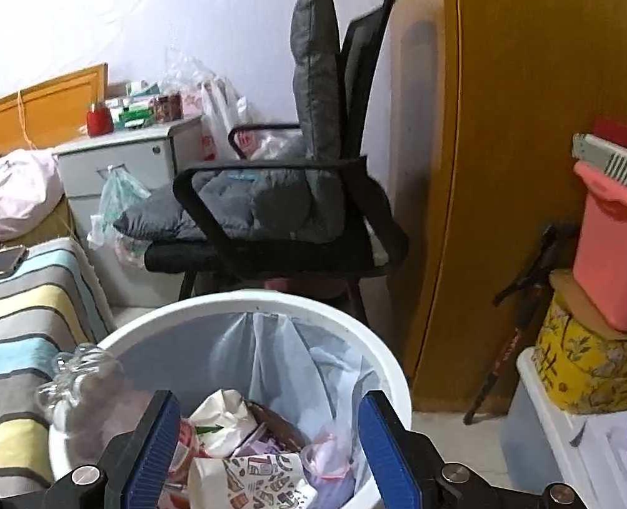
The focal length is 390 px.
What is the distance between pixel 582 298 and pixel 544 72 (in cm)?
35.9

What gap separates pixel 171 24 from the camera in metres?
1.185

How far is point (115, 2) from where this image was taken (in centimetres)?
114.2

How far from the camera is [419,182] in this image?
72.6 centimetres

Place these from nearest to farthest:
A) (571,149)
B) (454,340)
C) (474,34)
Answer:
(474,34), (571,149), (454,340)

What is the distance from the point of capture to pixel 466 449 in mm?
717

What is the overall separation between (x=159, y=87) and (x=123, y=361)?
1264mm

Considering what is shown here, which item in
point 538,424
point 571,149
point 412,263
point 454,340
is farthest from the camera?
point 412,263

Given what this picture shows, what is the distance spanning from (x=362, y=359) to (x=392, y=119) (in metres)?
1.036

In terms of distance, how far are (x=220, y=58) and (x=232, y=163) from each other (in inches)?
35.20

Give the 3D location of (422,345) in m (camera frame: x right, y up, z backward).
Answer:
(0.223, -0.176, -0.739)

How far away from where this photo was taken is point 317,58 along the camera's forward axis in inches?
20.49

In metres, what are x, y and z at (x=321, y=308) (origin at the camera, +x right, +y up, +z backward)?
(0.007, -0.044, -0.315)

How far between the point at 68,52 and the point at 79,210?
0.830 metres

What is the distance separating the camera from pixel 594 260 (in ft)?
1.631

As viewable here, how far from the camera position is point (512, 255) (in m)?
0.617

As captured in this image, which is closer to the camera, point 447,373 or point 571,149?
point 571,149

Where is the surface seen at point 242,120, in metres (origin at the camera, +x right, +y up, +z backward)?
(-0.219, 0.446, -1.199)

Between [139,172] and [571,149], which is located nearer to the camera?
[571,149]

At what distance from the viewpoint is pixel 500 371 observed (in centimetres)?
70.9

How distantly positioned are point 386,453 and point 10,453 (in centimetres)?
24.1

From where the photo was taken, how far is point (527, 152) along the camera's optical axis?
53.4cm

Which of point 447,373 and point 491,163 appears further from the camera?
point 447,373
